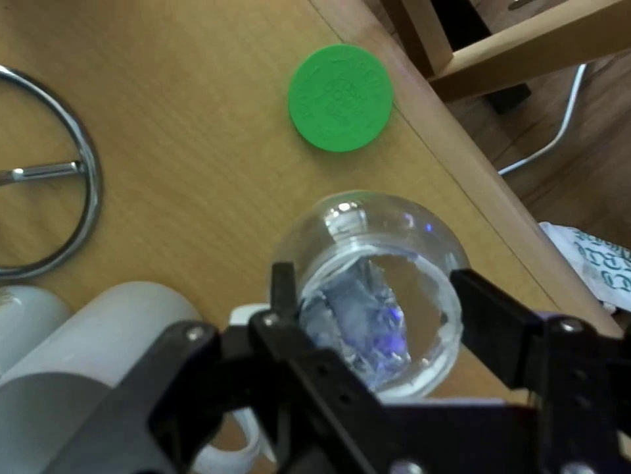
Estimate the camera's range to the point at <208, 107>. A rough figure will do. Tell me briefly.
The point at <208, 107> sits about 29 centimeters away.
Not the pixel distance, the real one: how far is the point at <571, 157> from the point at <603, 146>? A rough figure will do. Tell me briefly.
About 7 centimeters apart.
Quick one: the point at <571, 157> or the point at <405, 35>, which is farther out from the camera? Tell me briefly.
Farther: the point at <571, 157>
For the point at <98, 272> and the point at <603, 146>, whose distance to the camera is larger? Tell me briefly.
the point at <603, 146>
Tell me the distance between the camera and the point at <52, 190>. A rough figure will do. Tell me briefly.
Around 30 centimeters.
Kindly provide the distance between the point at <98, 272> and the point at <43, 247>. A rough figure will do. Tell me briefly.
4 centimeters
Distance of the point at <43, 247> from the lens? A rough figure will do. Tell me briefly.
31 centimeters.
